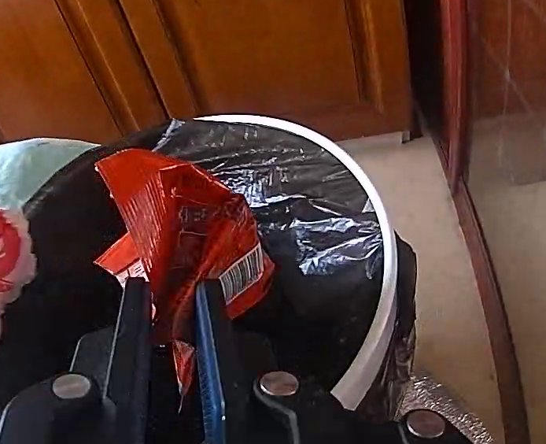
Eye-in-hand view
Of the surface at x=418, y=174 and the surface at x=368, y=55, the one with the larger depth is the surface at x=418, y=174.
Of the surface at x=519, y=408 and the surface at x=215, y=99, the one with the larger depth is the surface at x=215, y=99.
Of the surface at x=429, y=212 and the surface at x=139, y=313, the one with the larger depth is the surface at x=429, y=212.
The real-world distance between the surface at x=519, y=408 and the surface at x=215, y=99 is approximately 70 cm.
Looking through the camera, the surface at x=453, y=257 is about 77 cm away.
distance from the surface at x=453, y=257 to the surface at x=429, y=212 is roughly 11 cm
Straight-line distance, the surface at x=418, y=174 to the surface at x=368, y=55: 25 cm.
